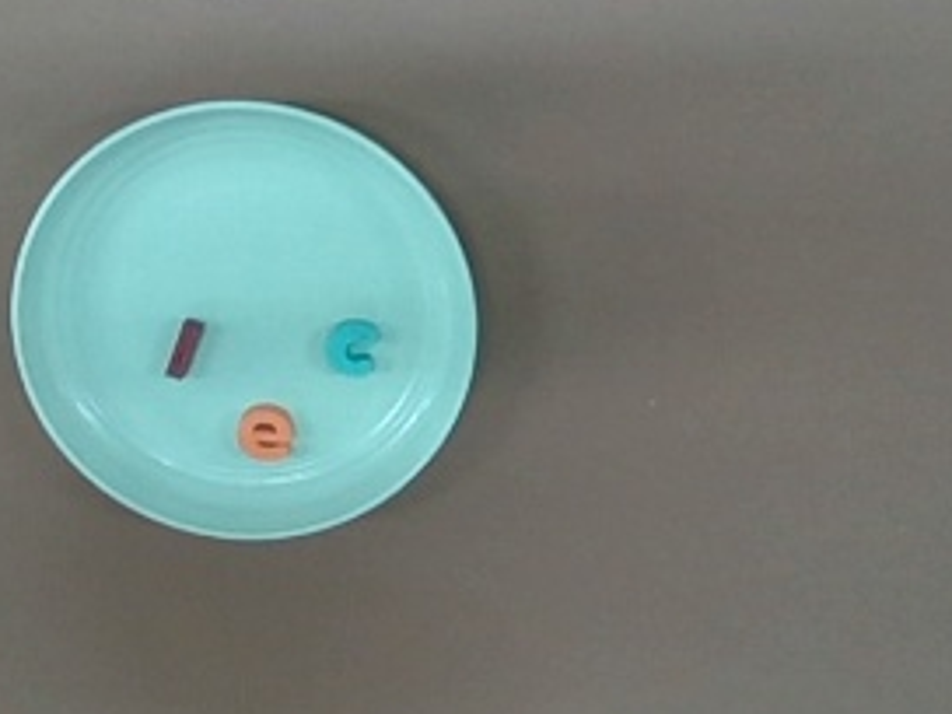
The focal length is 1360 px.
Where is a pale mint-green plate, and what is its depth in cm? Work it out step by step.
Location: (264, 222)
Endpoints: (12, 320), (474, 320)
Apparent size = 474 - 12 = 462 px
Actual size ≈ 19.6 cm
Depth = focal length · actual size / apparent size = 1360 · 19.6 / 462 = 57.7 cm
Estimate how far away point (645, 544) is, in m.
0.63
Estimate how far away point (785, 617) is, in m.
0.64
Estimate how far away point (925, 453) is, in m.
0.61
